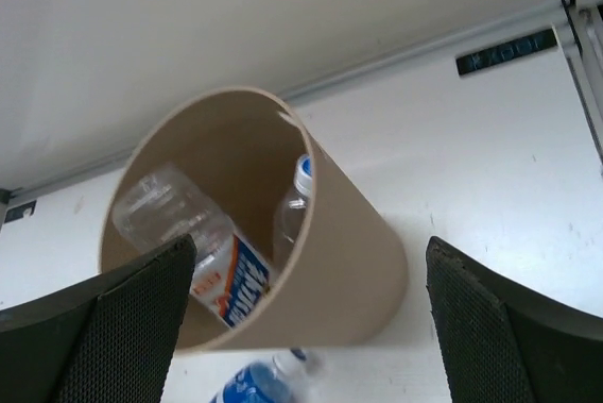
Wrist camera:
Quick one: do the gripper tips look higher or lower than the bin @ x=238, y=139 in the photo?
lower
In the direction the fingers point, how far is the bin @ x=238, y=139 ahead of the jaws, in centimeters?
18.5 centimeters
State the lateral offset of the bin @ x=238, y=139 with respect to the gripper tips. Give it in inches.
left 2.8 inches
